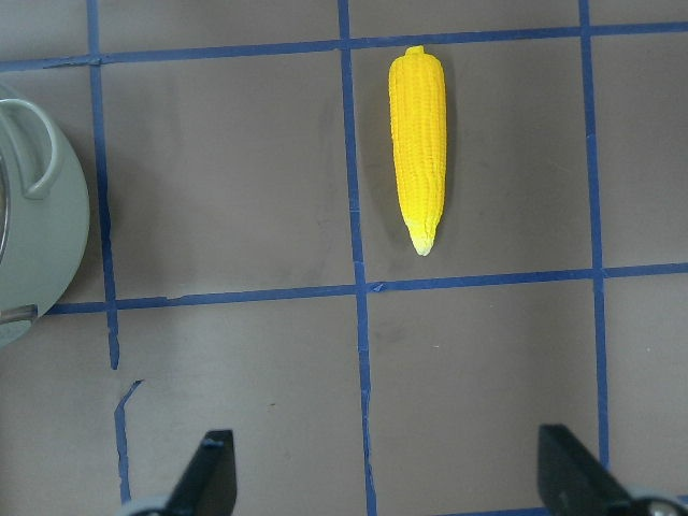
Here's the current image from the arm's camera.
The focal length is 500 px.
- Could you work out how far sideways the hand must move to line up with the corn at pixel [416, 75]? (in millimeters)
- That's 48 mm to the right.
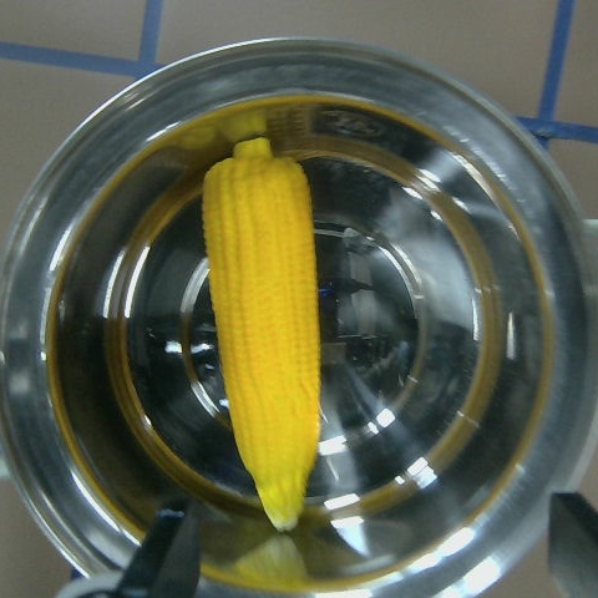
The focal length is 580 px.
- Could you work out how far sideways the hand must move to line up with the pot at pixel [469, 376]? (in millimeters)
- That's 58 mm to the right.
